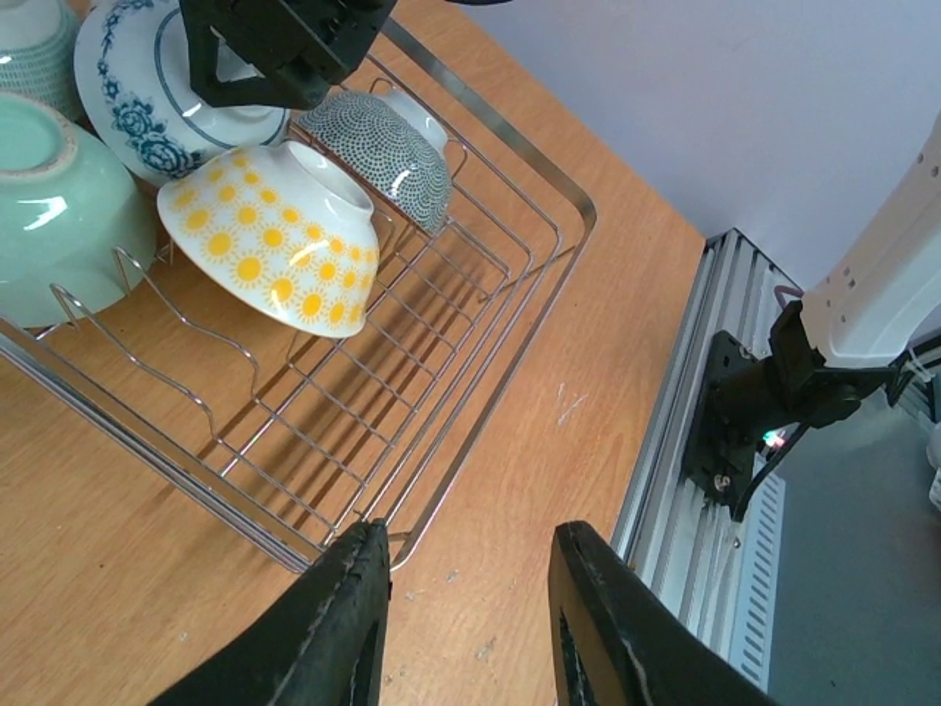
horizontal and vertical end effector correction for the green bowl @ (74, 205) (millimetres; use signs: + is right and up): (-178, 19)
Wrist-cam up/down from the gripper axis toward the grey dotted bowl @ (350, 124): up
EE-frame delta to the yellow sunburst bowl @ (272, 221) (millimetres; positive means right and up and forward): (-90, 11, 182)
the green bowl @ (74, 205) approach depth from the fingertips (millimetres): 183
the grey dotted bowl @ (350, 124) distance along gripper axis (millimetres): 276
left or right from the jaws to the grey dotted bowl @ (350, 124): left
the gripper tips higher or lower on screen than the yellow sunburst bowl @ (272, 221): lower
